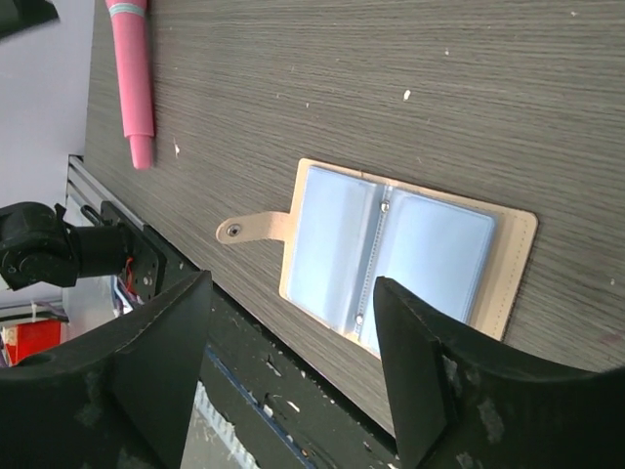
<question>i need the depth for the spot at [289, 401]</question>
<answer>31.9 cm.</answer>
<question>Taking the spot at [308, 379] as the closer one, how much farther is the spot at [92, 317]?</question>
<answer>35.7 cm.</answer>
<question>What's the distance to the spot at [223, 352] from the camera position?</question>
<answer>38.4 cm.</answer>
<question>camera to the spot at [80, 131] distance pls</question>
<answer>71.2 cm.</answer>
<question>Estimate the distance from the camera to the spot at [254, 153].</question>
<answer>33.7 cm.</answer>
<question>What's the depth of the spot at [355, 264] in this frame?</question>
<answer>25.3 cm.</answer>
